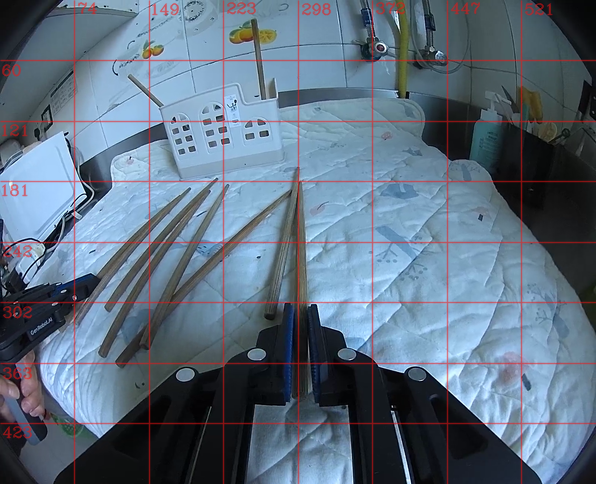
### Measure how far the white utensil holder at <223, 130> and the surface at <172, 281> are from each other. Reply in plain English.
As the crow flies, the white utensil holder at <223, 130> to the surface at <172, 281> is 25.2 centimetres.

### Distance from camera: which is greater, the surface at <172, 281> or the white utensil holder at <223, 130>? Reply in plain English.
Comparing how far the surface at <172, 281> and the white utensil holder at <223, 130> are from the camera, the farther is the white utensil holder at <223, 130>.

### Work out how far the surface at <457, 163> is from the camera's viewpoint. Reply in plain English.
Measured from the camera, the surface at <457, 163> is 26.6 centimetres away.

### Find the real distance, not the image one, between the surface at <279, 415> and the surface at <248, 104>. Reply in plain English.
Straight-line distance, the surface at <279, 415> to the surface at <248, 104>: 35.5 centimetres.

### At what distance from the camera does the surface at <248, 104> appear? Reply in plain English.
The image puts the surface at <248, 104> at a depth of 27.8 centimetres.

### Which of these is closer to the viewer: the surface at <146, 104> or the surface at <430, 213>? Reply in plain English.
Looking at the surface at <146, 104> and the surface at <430, 213>, what sits nearer the lens is the surface at <430, 213>.

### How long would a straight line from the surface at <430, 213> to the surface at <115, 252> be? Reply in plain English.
The surface at <115, 252> lies at a distance from the surface at <430, 213> of about 35.3 centimetres.

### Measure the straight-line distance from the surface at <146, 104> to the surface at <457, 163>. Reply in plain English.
Measured point to point, the surface at <146, 104> and the surface at <457, 163> are 67.1 centimetres apart.

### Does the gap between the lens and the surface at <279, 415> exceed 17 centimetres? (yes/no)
No.

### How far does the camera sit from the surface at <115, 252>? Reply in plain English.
The surface at <115, 252> appears at a camera distance of 21.4 centimetres.

